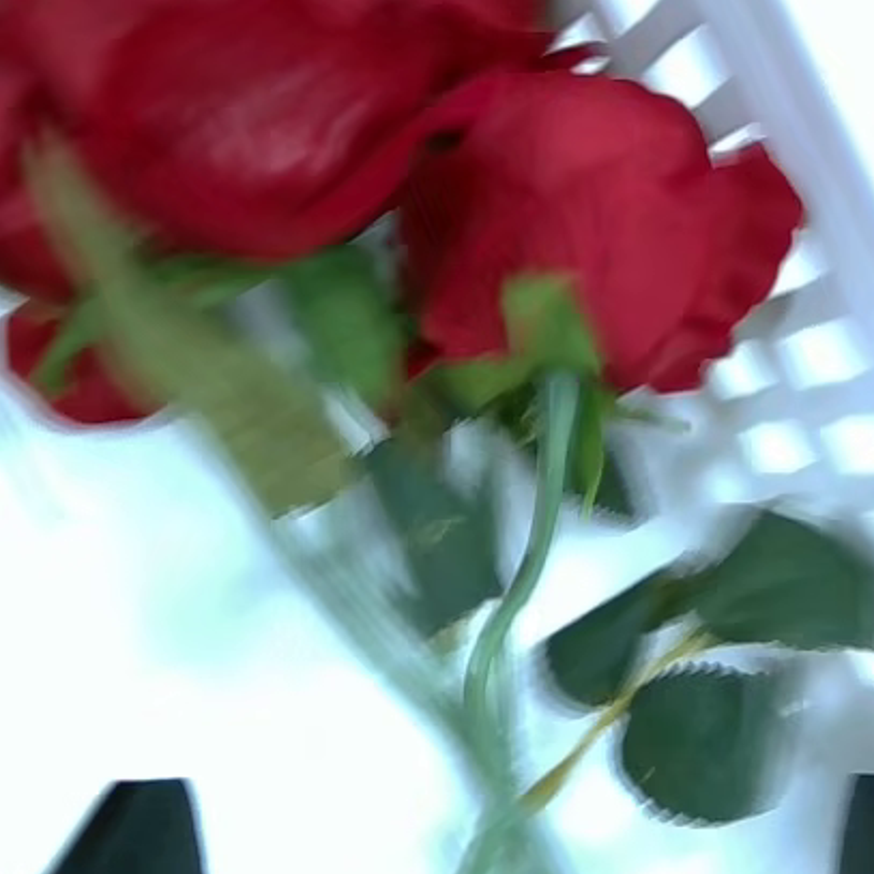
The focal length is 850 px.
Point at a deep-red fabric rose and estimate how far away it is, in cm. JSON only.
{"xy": [662, 256], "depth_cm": 15.6}
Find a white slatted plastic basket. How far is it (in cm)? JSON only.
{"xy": [144, 608], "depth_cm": 22.7}
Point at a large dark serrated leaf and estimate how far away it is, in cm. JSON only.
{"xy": [716, 748], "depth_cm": 16.9}
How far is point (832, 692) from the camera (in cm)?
26.3
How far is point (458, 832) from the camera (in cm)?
24.1
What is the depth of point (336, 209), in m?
0.145
